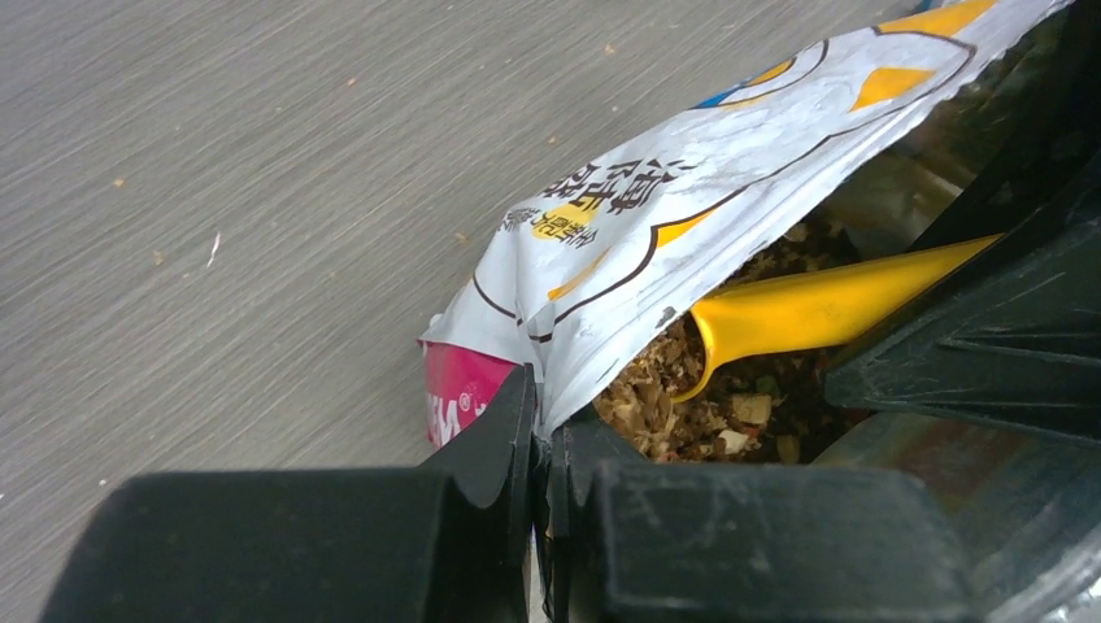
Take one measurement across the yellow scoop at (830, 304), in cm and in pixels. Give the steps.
True size ≈ 2.4 cm
Edges: (818, 271), (844, 342)
Apparent size = √((844 - 818)² + (342 - 271)²) = 76 px
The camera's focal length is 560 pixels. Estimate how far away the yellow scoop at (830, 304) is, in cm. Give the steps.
Distance = focal length · true size / apparent size = 560 · 2.4 / 76 = 17.7 cm
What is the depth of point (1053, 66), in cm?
15.2
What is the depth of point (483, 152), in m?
0.420
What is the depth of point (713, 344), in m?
0.189
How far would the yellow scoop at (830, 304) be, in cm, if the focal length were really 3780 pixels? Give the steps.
Distance = focal length · true size / apparent size = 3780 · 2.4 / 76 = 119.4 cm
